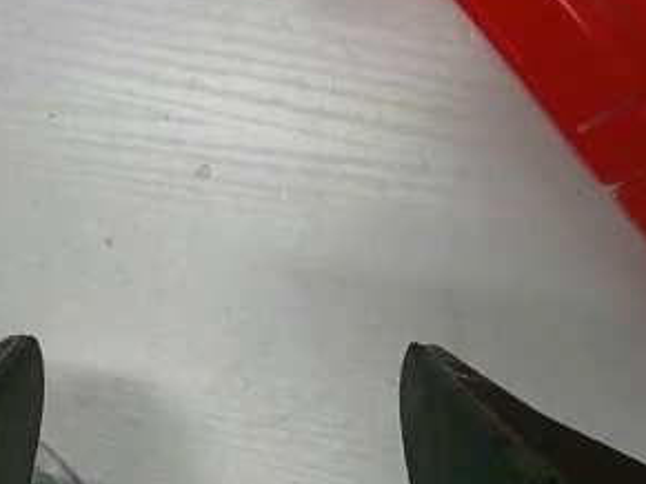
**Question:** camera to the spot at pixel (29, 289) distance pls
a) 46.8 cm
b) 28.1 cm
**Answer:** b) 28.1 cm

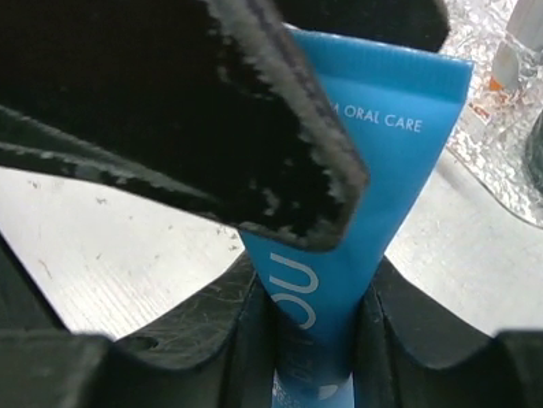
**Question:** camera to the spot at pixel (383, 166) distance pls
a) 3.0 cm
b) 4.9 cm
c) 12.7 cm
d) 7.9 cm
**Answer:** d) 7.9 cm

